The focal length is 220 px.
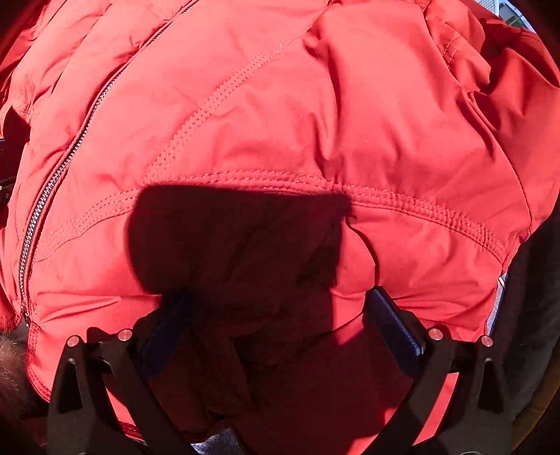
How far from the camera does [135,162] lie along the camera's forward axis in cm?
8.7

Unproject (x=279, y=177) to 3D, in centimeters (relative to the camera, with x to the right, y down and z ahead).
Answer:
(0.1, -2.3, 9.6)

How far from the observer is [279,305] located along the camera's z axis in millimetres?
97

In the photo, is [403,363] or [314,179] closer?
[403,363]

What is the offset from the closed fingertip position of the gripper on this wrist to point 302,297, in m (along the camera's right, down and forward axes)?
(0.011, -0.003, -0.030)

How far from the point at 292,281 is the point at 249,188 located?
4.7 cm

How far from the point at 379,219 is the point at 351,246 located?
21 mm

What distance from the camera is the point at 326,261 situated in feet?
0.331

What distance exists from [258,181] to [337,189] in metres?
0.039

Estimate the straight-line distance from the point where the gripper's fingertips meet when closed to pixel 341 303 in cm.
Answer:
4.1

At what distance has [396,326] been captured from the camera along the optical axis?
7.4 centimetres

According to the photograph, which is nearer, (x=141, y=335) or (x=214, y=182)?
(x=141, y=335)

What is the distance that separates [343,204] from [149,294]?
0.343ft

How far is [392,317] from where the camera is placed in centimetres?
7.8

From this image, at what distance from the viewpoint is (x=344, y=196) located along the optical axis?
0.334 feet

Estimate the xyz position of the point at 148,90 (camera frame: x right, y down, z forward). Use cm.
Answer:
(-7.4, -7.9, 8.7)

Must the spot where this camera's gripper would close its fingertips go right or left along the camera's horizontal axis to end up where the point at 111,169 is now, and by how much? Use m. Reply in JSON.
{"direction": "left", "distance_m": 0.089}

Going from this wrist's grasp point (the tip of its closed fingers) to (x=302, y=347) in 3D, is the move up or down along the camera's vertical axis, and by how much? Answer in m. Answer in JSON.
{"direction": "down", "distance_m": 0.025}

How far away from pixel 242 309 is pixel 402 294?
88 mm

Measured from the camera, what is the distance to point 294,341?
98 millimetres

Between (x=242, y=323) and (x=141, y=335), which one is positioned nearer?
(x=141, y=335)

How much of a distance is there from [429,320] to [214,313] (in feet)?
0.419

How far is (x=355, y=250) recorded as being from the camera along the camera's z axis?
102 mm

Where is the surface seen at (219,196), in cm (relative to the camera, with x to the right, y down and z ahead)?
(-2.6, -1.4, 9.3)

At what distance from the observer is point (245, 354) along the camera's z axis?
0.308 ft
